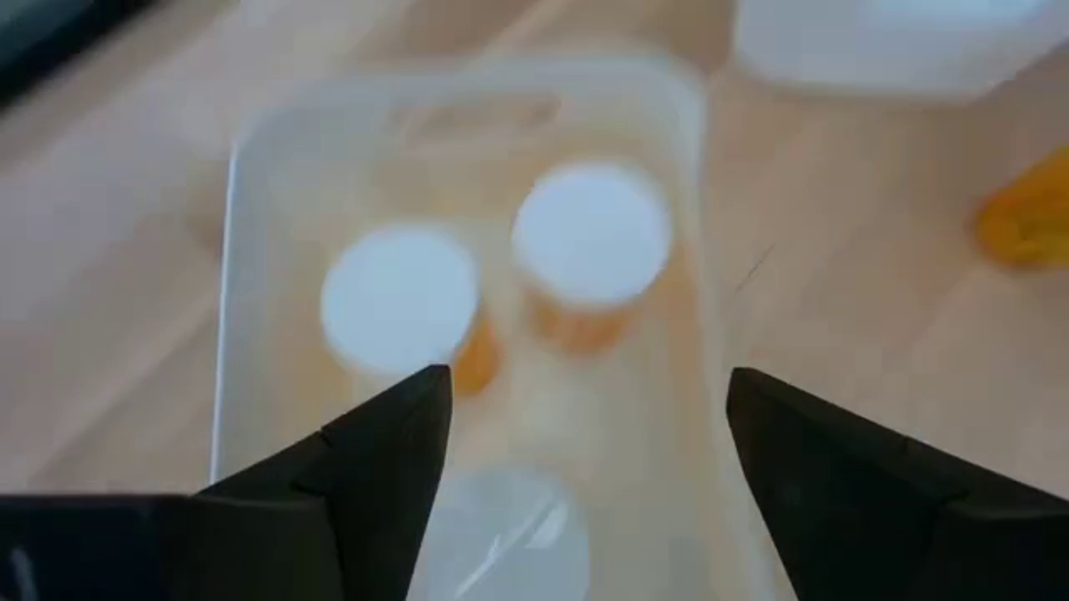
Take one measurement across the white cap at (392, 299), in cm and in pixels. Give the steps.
Real size ~ 4.3 cm
Edge pixels: (321, 299), (478, 299)
Size in the image = 478 - 321 = 157 px
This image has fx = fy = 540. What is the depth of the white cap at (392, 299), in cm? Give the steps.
Depth = focal length * real size / size in the image = 540 * 4.3 / 157 = 14.8 cm
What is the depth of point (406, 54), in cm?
25.8
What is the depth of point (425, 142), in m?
0.244
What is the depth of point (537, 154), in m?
0.241
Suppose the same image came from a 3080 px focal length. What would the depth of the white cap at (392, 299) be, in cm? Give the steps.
Depth = focal length * real size / size in the image = 3080 * 4.3 / 157 = 84.4 cm
